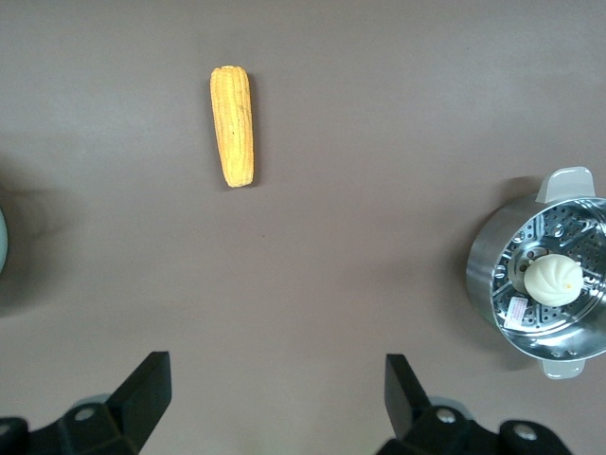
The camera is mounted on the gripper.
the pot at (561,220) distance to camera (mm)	551
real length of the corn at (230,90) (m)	0.15
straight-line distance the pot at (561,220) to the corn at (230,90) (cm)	52
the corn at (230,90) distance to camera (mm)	462
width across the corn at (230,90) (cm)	5
